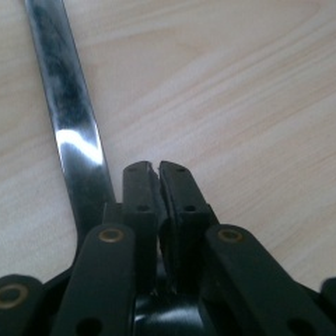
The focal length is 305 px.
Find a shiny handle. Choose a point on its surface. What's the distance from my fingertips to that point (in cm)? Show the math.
Where the fingertips would meet: at (150, 188), depth ≈ 11.4 cm
Shiny handle: at (69, 119), depth ≈ 11.2 cm
Ahead = object depth - fingertip depth = 11.2 - 11.4 = -0.2 cm
Right of the fingertips ≈ -3.0 cm
Down from the fingertips ≈ -2.5 cm
Straight-line distance = √(ahead² + right² + down²) = √((-0.2)² + (-3.0)² + (-2.5)²) = 3.9 cm
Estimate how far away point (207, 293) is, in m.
0.073
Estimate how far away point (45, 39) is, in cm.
13.6
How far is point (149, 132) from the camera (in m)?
0.135
